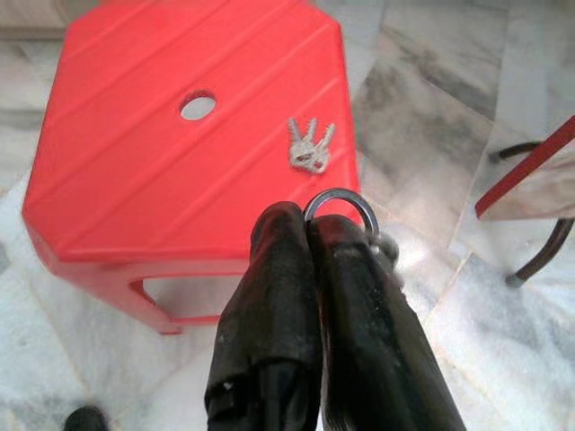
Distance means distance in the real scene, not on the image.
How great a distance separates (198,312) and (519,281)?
2.046 feet

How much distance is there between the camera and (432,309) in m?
0.689

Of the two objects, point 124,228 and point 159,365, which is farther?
point 159,365

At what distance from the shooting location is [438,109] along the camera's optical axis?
851mm

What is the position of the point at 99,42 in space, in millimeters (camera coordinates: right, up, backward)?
(-179, 162, -343)

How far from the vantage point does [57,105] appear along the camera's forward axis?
0.317 metres

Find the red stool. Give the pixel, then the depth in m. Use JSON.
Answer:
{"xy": [163, 171], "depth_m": 0.291}

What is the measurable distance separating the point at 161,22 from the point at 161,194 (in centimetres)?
18.5

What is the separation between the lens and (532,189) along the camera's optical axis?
39.4 centimetres

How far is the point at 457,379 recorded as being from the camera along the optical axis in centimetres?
64.6

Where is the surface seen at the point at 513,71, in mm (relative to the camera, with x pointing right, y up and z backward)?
(558, 346, -882)

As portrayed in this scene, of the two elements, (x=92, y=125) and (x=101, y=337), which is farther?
(x=101, y=337)

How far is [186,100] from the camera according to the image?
1.035 feet

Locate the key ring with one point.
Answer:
[340, 209]

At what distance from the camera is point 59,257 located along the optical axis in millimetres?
270

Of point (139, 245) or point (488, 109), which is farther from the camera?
point (488, 109)

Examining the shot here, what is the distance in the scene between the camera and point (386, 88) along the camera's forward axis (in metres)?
0.874

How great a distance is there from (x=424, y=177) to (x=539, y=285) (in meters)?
0.307

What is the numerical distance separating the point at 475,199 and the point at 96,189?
738 millimetres
